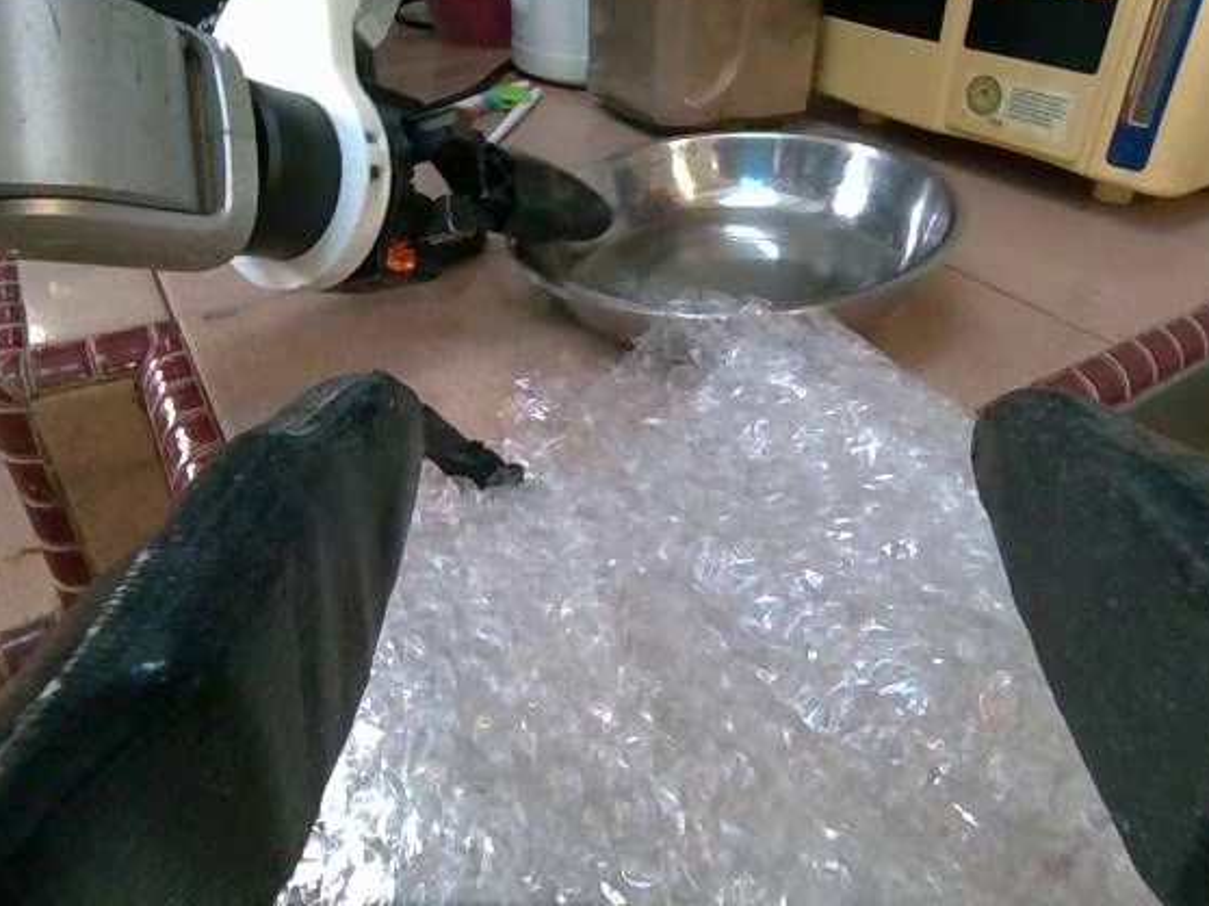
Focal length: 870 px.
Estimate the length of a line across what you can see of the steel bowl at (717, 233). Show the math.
Physical size ≈ 15.9 cm
Edges: (516, 245), (957, 220)
Size in pixels = √((957 − 516)² + (245 − 220)²) = 442 px
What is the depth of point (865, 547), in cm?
16.6
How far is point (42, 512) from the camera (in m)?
0.304
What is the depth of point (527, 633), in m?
0.157
